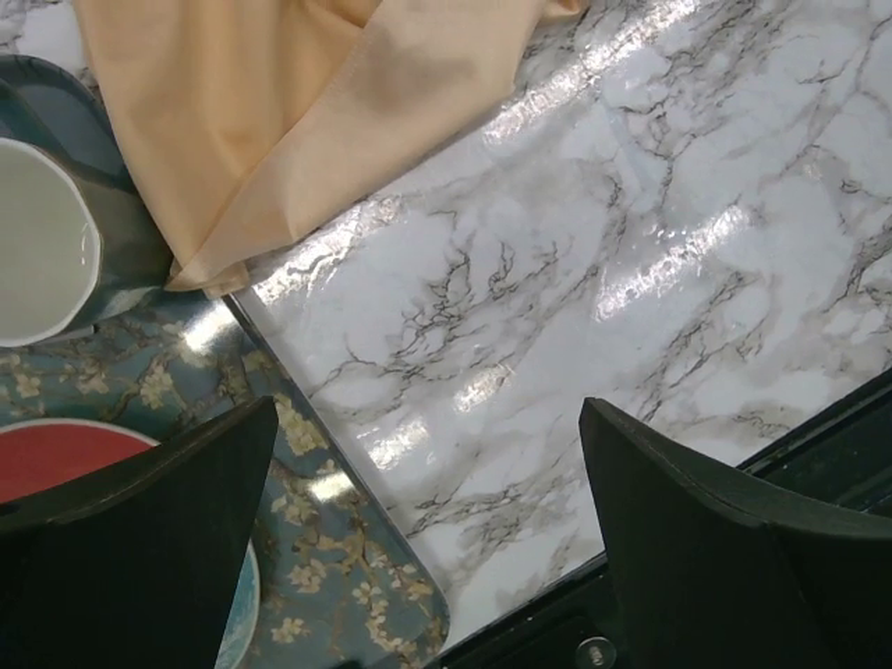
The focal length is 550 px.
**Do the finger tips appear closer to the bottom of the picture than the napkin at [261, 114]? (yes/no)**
yes

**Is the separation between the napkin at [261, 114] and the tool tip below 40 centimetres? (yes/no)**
yes

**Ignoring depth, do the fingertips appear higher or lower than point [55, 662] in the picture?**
higher

